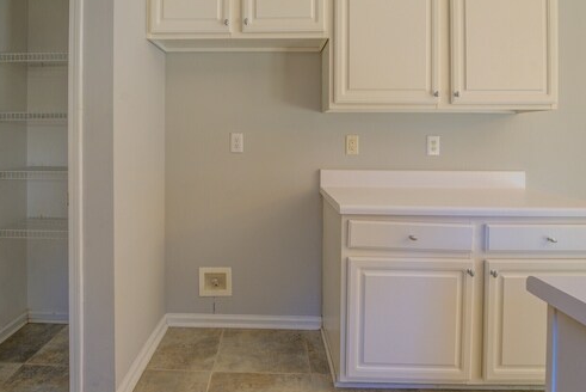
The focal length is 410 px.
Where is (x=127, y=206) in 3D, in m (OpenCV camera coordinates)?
(-0.74, 0.04, 1.75)

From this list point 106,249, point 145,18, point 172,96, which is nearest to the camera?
point 106,249

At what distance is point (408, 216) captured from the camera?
1.78m

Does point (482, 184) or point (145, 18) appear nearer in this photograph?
point (145, 18)

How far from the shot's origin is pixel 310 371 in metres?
2.05

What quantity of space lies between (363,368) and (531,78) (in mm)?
1620

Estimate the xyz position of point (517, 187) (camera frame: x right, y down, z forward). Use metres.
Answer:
(1.28, -0.05, 2.44)

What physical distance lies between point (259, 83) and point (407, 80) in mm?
835

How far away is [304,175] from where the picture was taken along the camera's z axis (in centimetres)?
243

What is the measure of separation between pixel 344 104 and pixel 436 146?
2.26ft

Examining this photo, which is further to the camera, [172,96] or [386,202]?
[172,96]

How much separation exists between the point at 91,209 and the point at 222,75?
3.83 ft

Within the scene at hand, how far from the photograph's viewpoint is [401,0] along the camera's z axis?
2.04m

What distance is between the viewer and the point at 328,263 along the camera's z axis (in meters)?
2.21

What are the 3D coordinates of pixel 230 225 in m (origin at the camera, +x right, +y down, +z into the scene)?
(-0.38, 0.18, 2.45)

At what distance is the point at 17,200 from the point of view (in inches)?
90.1

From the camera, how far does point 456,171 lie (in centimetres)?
242

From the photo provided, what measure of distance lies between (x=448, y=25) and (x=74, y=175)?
188 centimetres

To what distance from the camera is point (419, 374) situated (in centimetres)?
185

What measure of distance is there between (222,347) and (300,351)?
1.41ft

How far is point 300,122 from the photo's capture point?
2.40 meters

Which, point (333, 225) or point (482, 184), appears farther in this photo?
point (482, 184)

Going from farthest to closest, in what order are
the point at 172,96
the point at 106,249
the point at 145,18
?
the point at 172,96, the point at 145,18, the point at 106,249
